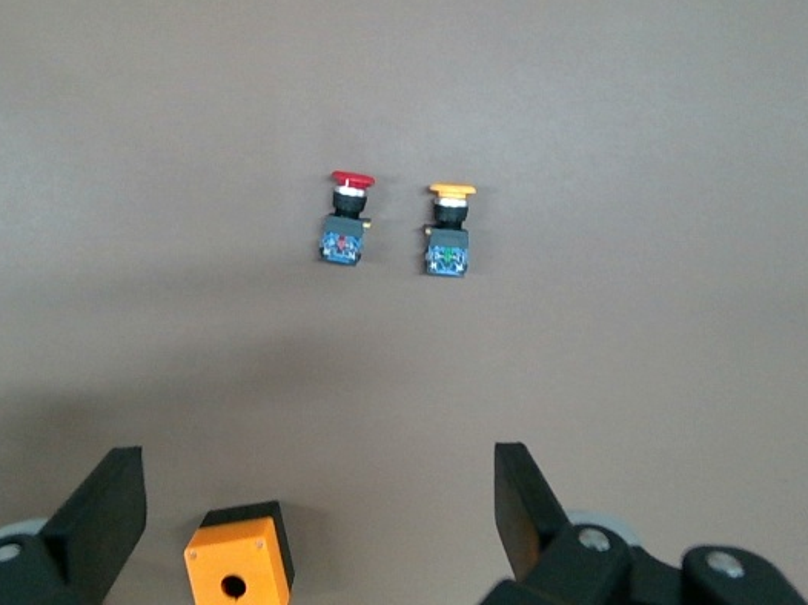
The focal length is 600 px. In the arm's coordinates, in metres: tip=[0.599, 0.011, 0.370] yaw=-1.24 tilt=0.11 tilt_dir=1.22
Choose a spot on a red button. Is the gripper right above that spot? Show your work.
Red button: at (347, 218)
Going straight down, the gripper lands at: (377, 284)
Error right in the image ≈ -0.024 m
Error up in the image ≈ 0.060 m
Image right, in the arm's axes = (cos(yaw), sin(yaw)) = (cos(-1.24), sin(-1.24)) = (0.325, -0.946)
Image up, in the arm's axes = (-sin(yaw), cos(yaw)) = (0.946, 0.325)
Move = error right · image right + error up · image up = -0.024 · (0.325, -0.946) + 0.060 · (0.946, 0.325) = (0.049, 0.042) m
New position = tip + move = (0.599, 0.011) + (0.049, 0.042) = (0.648, 0.053) m
Length of the move = √(0.049² + 0.042²) = 0.065 m
Lined up (within 0.02 m)? 0.065 ≥ 0.02, so no
